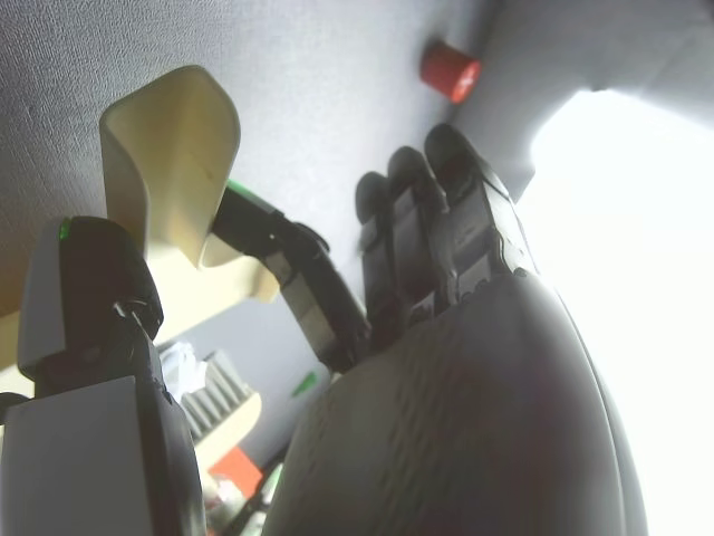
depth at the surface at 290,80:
18 cm.
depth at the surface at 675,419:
45 cm.
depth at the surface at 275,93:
18 cm.
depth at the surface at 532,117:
31 cm.
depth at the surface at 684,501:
52 cm.
